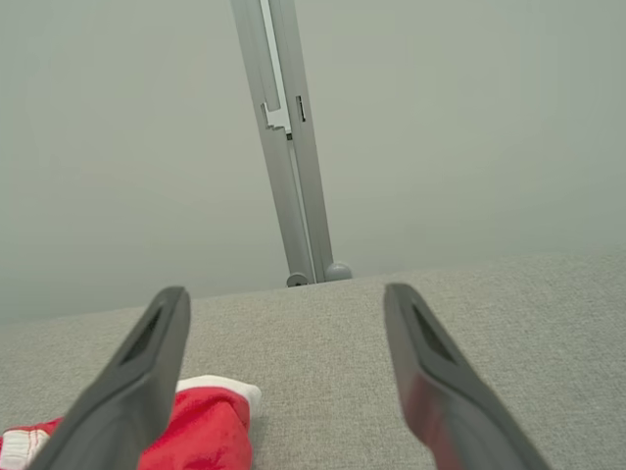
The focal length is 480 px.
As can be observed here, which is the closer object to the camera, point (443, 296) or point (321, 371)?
point (321, 371)

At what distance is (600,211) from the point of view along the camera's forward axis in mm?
729

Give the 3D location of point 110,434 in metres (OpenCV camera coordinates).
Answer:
(-0.030, 0.030, 0.069)

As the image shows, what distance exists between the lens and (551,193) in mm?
722

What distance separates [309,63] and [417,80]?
0.482 ft

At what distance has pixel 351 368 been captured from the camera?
0.328 metres

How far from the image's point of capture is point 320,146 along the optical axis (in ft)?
2.327

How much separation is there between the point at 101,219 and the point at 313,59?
16.05 inches

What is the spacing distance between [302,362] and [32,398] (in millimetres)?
209

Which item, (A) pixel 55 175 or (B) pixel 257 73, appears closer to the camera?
(B) pixel 257 73

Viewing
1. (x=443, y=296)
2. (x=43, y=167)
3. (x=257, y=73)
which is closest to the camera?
(x=443, y=296)

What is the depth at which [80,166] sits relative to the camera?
71.8cm

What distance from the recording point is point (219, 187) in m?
0.727

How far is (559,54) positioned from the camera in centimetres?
65.1

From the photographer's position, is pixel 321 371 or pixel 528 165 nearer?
pixel 321 371

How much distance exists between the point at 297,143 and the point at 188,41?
0.202 meters

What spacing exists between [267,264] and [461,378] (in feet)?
2.286

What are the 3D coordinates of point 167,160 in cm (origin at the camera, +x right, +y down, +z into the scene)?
(-21.8, -11.1, 71.1)

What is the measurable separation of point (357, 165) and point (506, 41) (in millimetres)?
243

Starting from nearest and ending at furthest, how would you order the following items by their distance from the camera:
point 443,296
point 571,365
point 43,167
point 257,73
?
point 571,365, point 443,296, point 257,73, point 43,167

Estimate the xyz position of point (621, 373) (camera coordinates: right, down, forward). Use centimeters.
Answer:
(18.1, 8.2, 29.4)

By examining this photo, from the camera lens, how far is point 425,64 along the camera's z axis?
66.1cm

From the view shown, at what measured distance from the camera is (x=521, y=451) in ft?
0.230
